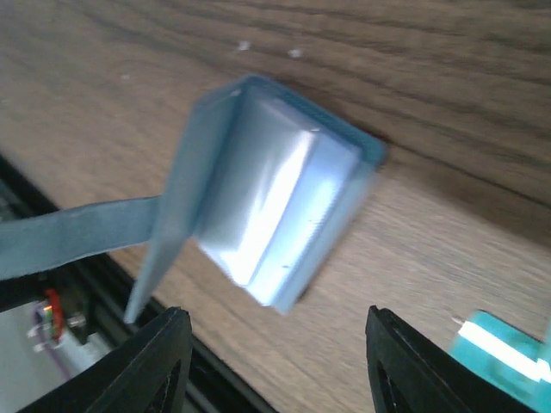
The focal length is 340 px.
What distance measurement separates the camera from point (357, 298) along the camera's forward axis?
16.5 centimetres

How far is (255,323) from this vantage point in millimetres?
209

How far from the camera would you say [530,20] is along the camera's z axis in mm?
111

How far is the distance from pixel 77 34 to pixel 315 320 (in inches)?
11.10

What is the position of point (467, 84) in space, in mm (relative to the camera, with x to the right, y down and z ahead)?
(72, -45, 124)

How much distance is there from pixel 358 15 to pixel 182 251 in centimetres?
17.8

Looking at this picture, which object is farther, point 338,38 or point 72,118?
point 72,118

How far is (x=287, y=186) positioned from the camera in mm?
153

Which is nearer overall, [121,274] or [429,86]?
[429,86]

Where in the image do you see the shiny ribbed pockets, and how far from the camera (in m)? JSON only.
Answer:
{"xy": [275, 198], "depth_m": 0.156}

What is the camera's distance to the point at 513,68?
0.116 metres

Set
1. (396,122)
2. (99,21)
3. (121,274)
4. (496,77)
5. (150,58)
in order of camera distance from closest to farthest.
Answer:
1. (496,77)
2. (396,122)
3. (150,58)
4. (99,21)
5. (121,274)

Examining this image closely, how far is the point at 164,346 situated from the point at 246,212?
3.71 inches

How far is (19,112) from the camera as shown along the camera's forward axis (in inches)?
13.87

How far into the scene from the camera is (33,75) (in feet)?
1.051

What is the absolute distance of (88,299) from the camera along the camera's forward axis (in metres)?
0.320

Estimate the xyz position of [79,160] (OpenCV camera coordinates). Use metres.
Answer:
(-0.173, -0.041, 0.297)

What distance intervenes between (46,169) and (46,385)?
1.000 ft
